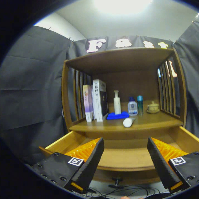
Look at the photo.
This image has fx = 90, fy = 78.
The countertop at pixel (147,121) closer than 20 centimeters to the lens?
no
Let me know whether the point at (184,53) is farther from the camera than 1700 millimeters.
no
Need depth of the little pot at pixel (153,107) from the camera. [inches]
around 20.0 inches
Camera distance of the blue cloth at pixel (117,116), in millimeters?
around 522 millimeters
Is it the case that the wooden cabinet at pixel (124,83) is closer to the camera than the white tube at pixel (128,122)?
no
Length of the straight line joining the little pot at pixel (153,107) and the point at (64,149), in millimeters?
around 580 millimeters
